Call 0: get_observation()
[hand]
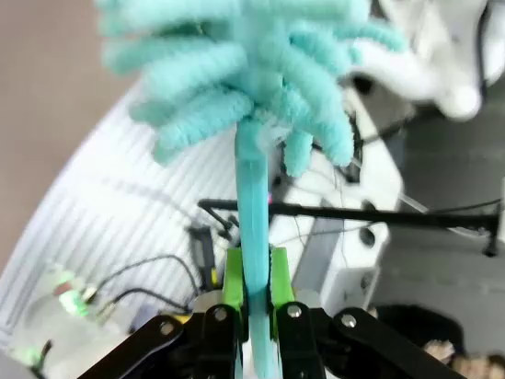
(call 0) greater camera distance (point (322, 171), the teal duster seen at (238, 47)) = point (322, 171)
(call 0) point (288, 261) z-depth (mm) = 919
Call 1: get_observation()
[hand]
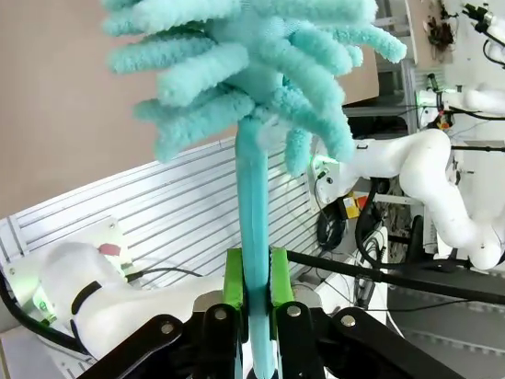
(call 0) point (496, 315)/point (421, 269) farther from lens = point (421, 269)
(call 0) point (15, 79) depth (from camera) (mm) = 425
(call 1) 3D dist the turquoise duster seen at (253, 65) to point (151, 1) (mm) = 35
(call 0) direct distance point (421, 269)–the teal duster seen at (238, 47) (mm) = 2700
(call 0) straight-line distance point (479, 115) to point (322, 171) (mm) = 2689
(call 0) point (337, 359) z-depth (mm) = 100
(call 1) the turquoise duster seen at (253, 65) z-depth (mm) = 94
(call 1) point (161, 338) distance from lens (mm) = 97
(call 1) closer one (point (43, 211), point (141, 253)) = point (43, 211)
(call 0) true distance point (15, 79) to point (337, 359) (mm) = 576
